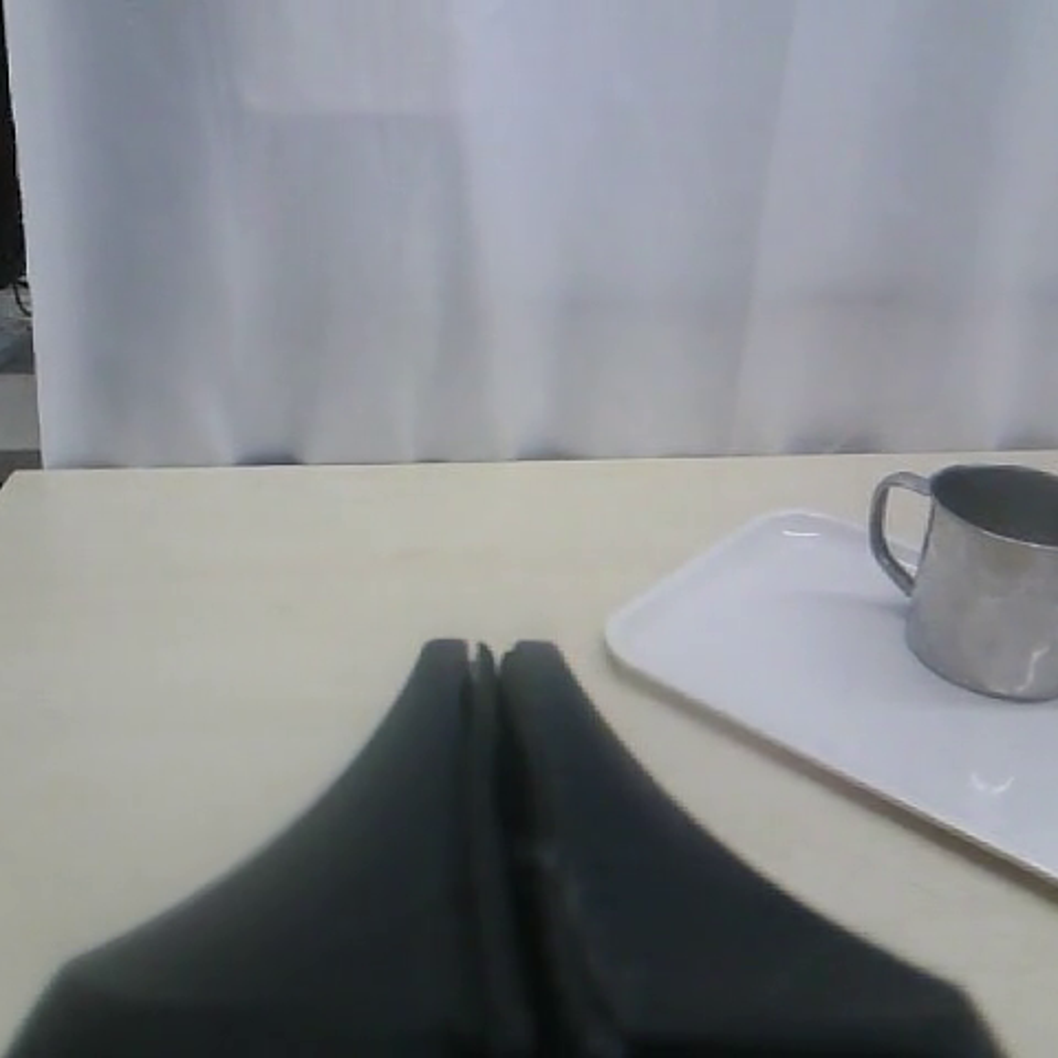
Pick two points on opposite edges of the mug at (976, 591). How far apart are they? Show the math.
Physical size ≈ 10.7 cm
Edge pixels: (947, 679), (1018, 468)
Size in the image = √((1018 - 947)² + (679 - 468)²) = 223 px
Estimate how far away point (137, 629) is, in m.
0.545
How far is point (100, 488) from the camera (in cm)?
69.2
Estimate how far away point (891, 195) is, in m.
0.656
